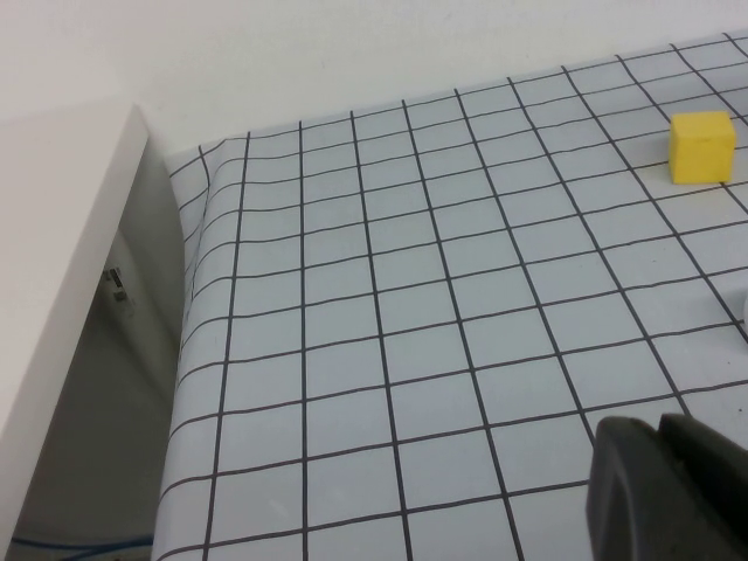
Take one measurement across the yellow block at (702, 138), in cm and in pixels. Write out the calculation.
True size: about 5.1 cm
Edges: (702, 111), (702, 184)
Size in the image = 184 - 111 = 73 px
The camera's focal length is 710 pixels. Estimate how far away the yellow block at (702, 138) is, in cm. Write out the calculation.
Distance = focal length * true size / size in the image = 710 * 5.1 / 73 = 49.6 cm
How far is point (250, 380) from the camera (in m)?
0.43
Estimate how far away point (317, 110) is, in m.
0.69
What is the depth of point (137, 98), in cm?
66.8
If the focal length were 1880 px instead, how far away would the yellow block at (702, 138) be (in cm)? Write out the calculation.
Distance = focal length * true size / size in the image = 1880 * 5.1 / 73 = 131.3 cm
